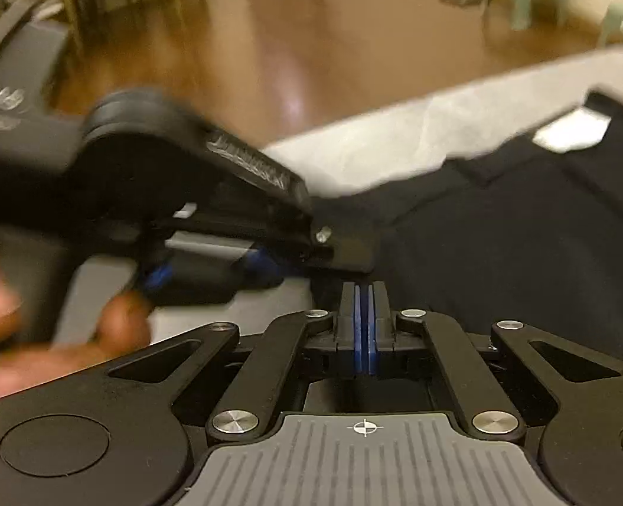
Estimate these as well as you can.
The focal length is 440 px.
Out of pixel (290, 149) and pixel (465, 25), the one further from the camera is pixel (465, 25).
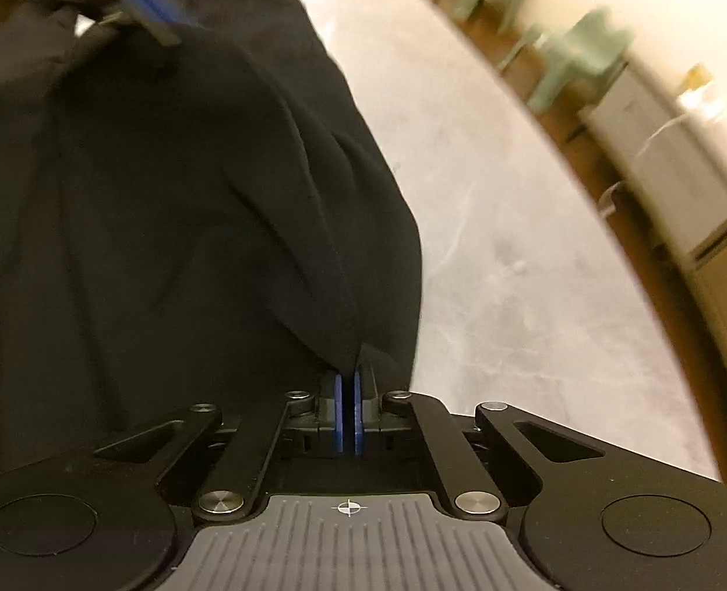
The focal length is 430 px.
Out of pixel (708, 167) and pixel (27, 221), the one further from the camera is pixel (708, 167).
